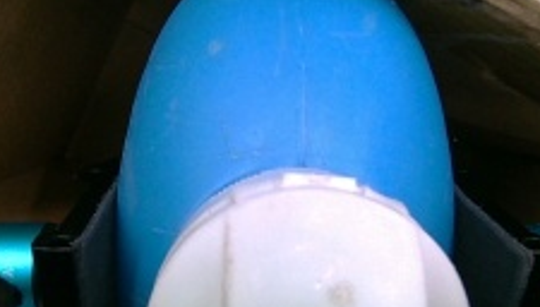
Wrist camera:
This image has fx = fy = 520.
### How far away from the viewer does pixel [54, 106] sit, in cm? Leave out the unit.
18.9

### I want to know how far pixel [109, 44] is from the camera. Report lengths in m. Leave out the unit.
0.222

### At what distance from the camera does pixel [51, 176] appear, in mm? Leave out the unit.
206

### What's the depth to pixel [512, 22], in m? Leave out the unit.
0.082

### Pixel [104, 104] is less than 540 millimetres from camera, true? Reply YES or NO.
YES.

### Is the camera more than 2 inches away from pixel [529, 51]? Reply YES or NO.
YES.

